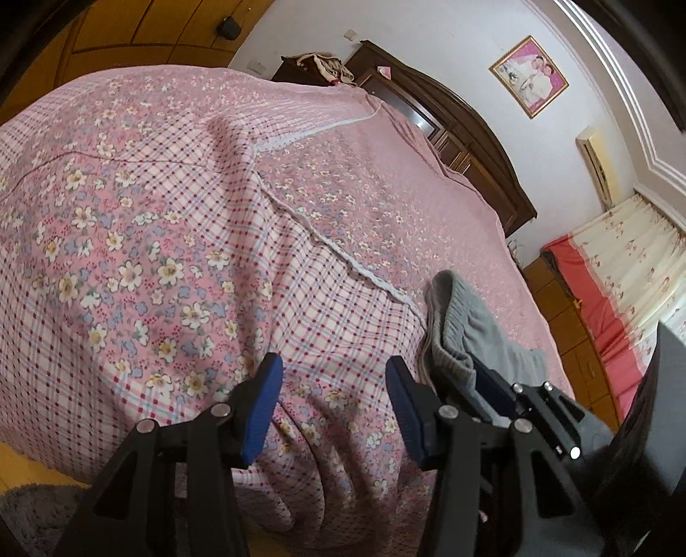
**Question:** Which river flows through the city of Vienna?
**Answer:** The Danube

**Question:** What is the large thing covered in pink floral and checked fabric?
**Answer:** A bed

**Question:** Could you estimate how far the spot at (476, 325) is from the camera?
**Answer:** 23.3 cm

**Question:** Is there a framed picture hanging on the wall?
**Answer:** Yes, a framed picture hangs high on the wall.

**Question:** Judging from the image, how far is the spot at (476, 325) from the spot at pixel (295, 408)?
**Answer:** 19.5 cm

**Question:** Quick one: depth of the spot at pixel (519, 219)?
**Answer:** 221.4 cm

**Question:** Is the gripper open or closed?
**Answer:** The gripper is open, with a wide gap between its fingers.

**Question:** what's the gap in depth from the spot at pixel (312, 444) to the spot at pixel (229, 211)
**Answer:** 5.0 cm

